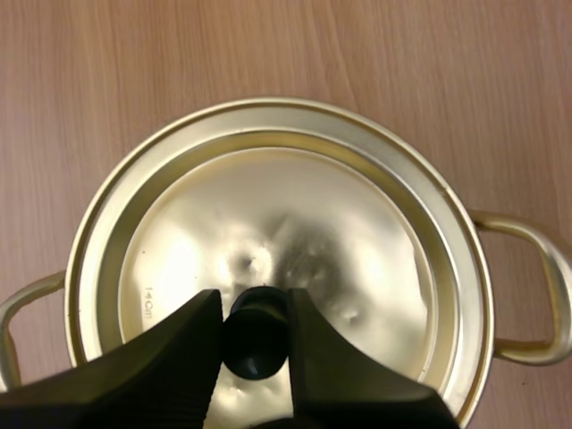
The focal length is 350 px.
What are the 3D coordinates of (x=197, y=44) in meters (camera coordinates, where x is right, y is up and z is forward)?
(-0.058, 0.105, 0.214)

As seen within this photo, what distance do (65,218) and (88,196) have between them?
2.3cm

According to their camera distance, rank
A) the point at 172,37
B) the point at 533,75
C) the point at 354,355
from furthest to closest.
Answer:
1. the point at 172,37
2. the point at 533,75
3. the point at 354,355

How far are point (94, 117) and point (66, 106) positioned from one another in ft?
0.069

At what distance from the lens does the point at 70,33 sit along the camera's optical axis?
0.223 metres

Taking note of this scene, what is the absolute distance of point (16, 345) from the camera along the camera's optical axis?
0.772 ft

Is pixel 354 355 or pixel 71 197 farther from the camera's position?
pixel 71 197

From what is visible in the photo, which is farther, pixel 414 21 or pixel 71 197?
pixel 71 197

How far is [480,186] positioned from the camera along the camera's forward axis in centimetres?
19.9

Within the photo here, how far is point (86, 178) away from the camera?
0.225m

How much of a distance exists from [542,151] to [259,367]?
0.192 m

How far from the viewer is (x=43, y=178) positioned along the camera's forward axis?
229 millimetres

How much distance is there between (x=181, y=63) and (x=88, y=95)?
0.066 meters

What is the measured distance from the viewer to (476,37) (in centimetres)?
19.6

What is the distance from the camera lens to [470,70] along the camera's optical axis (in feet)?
0.646

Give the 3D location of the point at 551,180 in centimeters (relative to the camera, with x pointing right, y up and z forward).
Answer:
(14.7, 1.9, 19.4)

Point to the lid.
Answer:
(295, 269)

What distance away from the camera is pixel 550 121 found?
19.3cm
